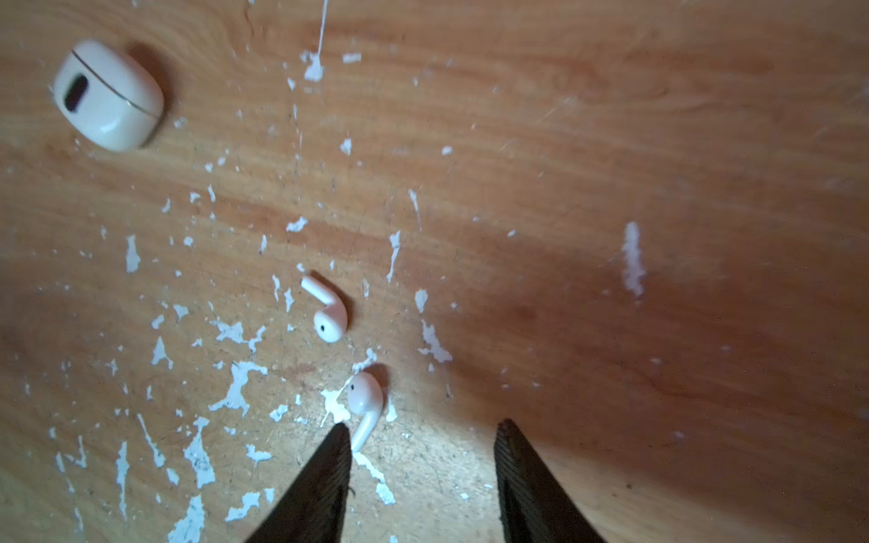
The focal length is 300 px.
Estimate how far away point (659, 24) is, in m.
0.131
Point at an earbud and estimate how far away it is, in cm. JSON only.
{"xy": [330, 319], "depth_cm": 13.7}
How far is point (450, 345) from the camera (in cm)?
13.8
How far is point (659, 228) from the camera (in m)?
0.127
